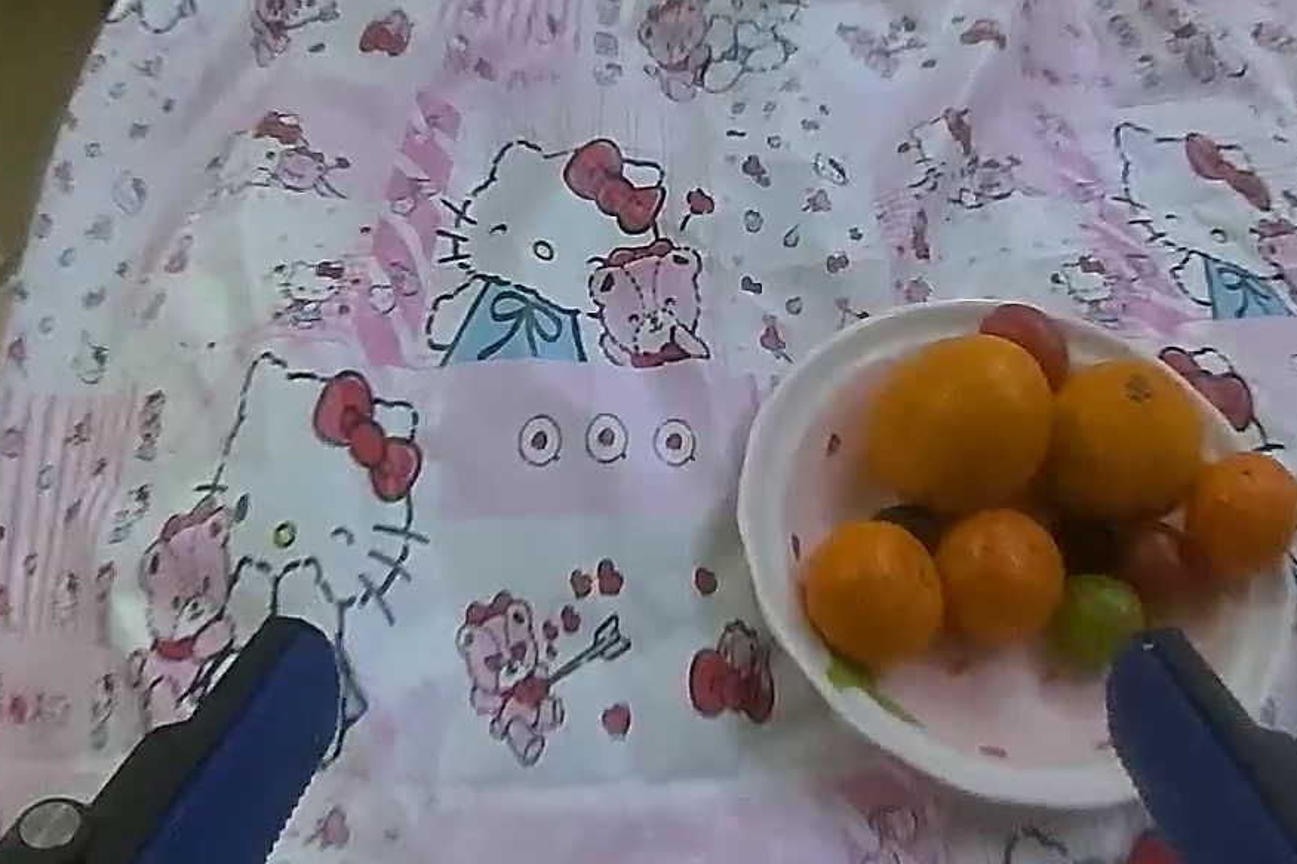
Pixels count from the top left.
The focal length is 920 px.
Input: Is the 130 millimetres opening of the gripper wide enough for the orange at (956, 437)?
(A) No
(B) Yes
Output: (B)
Input: To get to the white plate at (1007, 725), which way along the depth axis does the pink patterned cloth at (595, 76) move, closer to the camera or farther from it?
(A) closer
(B) farther
Output: (A)
Input: The pink patterned cloth at (595, 76) stays put; if you carried the orange at (956, 437) there, would you move it right or left across the image?
(A) right
(B) left
Output: (B)
Input: Someone wants to drag the pink patterned cloth at (595, 76) to the white plate at (1007, 725). Do they drag it right or left in the picture?
(A) right
(B) left
Output: (A)
Input: In the picture, does the path from the orange at (956, 437) to the pink patterned cloth at (595, 76) go down or up?
(A) up
(B) down
Output: (A)
